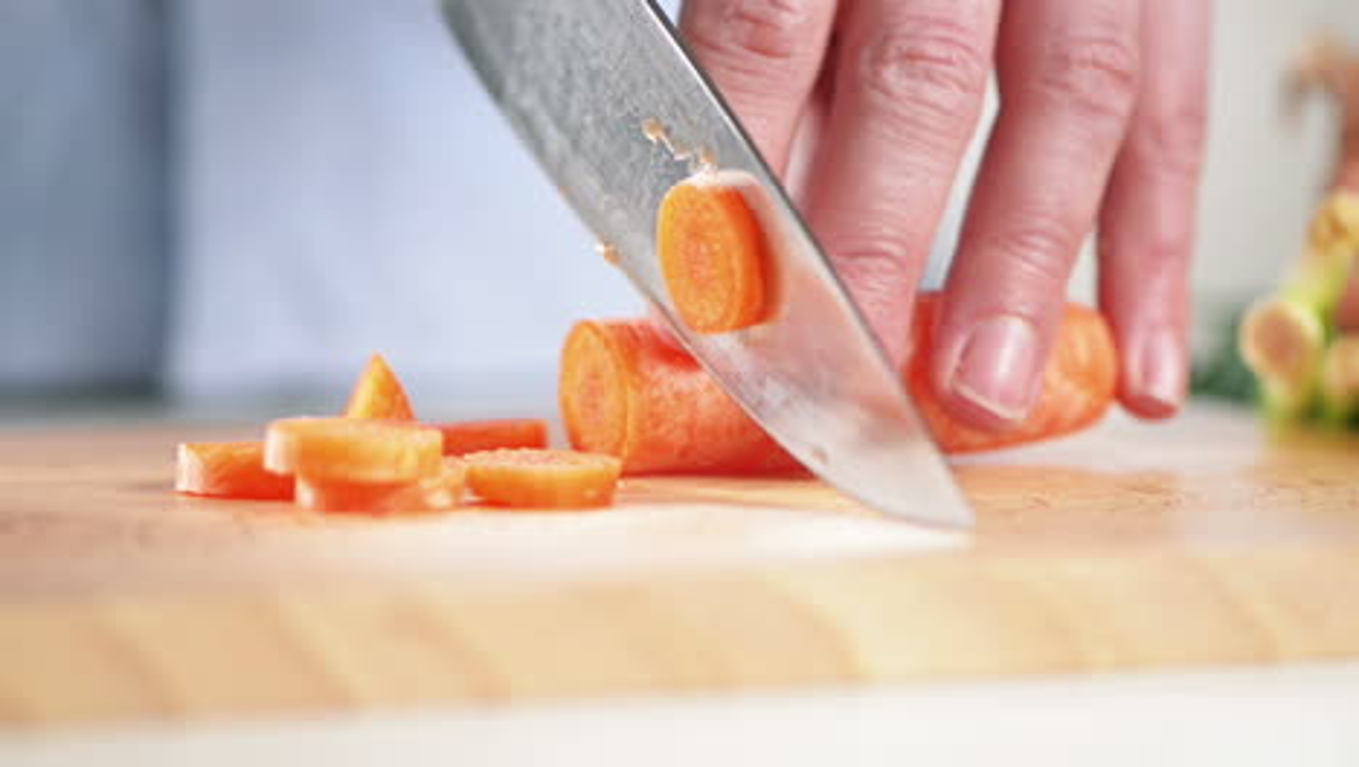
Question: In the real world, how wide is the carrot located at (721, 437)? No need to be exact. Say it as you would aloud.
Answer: Twenty-six millimetres

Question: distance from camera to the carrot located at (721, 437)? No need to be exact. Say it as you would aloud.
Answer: Four hundred twenty-four millimetres

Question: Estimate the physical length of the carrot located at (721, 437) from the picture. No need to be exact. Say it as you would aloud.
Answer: Ninety millimetres

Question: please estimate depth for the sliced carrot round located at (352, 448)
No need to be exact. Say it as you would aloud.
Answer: Three hundred sixty-nine millimetres

